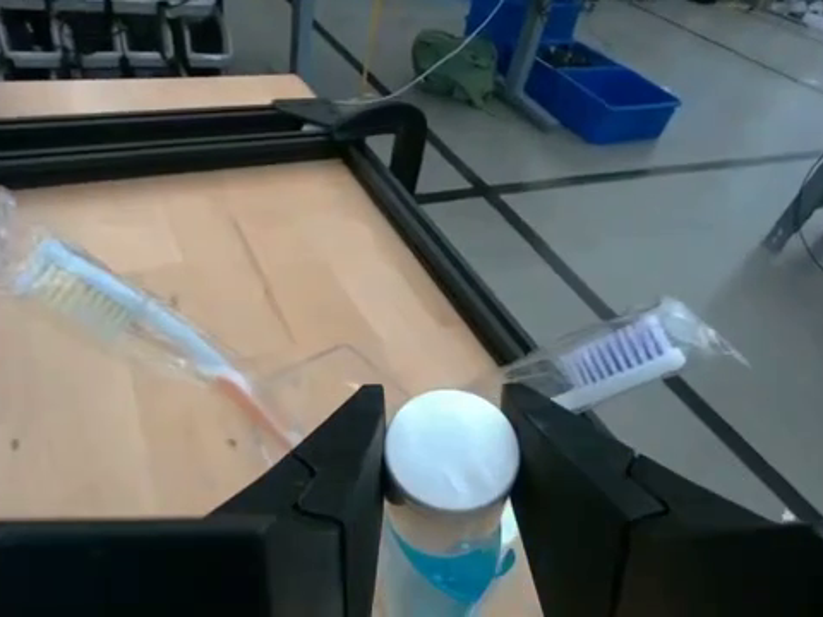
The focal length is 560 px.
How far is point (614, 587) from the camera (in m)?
0.062
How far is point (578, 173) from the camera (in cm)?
241.9
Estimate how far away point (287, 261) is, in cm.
39.2
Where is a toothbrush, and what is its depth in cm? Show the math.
Position in the image: (631, 357)
Opposite edges: (601, 335), (625, 390)
Apparent span = sqrt((625 - 601)^2 + (390 - 335)^2) = 60 px
Real span ≈ 1.6 cm
Distance = focal length * real span / apparent span = 560 * 1.6 / 60 = 14.9 cm
